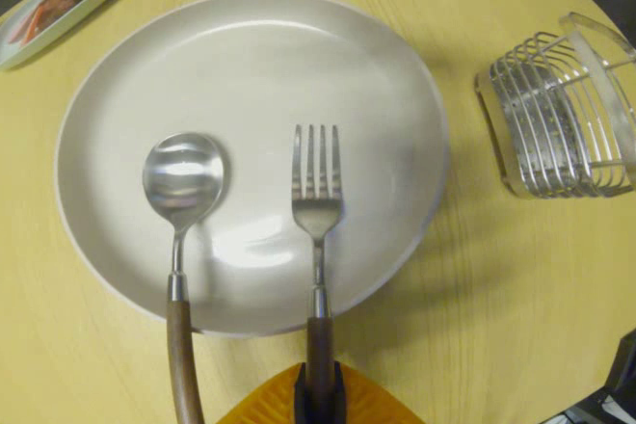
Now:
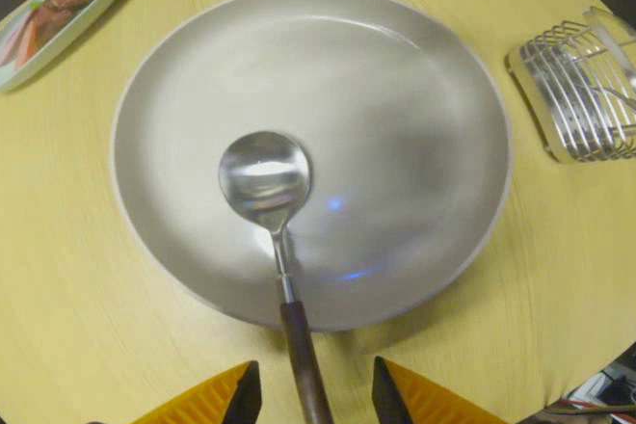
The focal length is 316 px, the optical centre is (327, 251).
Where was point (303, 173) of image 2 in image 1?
[216, 177]
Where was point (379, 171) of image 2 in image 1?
[301, 181]
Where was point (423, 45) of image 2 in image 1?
[374, 56]
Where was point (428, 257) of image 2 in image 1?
[335, 276]
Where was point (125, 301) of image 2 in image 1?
[57, 279]
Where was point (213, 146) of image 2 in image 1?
[147, 142]
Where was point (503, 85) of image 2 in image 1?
[465, 105]
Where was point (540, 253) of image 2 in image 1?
[478, 288]
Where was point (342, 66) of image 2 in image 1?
[289, 72]
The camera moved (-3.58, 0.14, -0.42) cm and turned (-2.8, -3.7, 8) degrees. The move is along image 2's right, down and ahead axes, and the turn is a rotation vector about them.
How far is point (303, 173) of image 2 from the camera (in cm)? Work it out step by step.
Match in image 1: (216, 177)
Lens distortion: too large to triangulate
Depth by eye ≈ 14.9 cm
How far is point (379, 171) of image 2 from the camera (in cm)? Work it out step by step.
Match in image 1: (301, 181)
Lens distortion: too large to triangulate
Depth by eye ≈ 15.6 cm
